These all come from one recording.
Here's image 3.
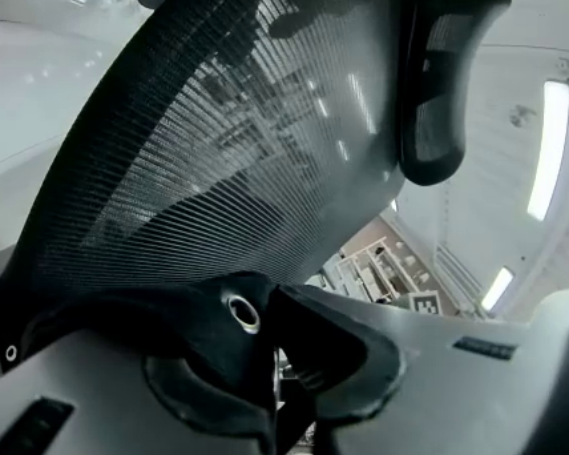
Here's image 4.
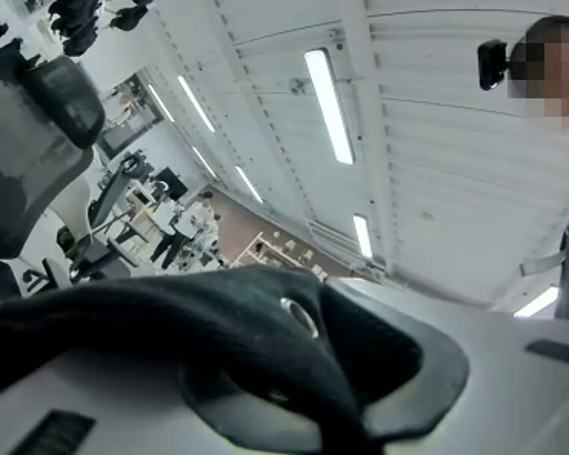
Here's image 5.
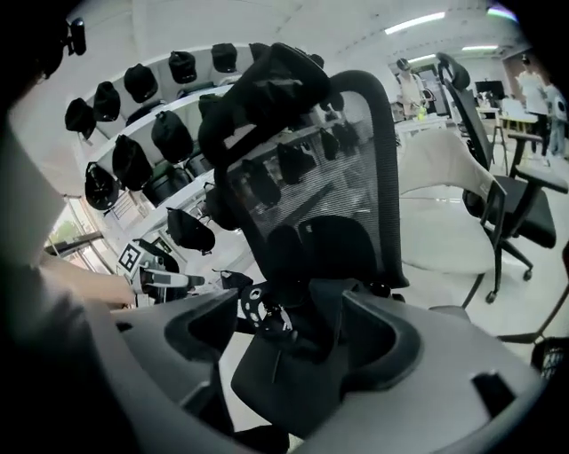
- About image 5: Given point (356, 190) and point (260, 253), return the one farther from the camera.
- Point (260, 253).
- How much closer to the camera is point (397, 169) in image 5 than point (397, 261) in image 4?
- 415.8 cm.
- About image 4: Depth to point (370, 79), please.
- Approx. 159.6 cm.
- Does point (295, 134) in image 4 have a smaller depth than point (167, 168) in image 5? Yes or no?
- No.
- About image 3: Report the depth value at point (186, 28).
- Approx. 5.7 cm.
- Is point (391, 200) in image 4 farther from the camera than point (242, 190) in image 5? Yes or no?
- Yes.
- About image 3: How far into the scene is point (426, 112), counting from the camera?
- Approx. 23.6 cm.
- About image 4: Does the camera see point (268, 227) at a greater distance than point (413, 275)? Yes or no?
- Yes.
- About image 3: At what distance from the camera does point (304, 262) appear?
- Approx. 35.9 cm.
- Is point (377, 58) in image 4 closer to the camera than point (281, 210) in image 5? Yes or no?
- No.
